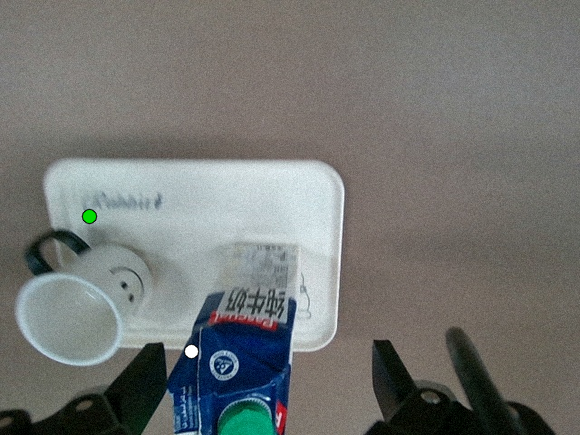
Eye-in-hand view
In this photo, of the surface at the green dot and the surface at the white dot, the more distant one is the surface at the green dot.
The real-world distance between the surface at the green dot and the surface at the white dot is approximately 244 millimetres.
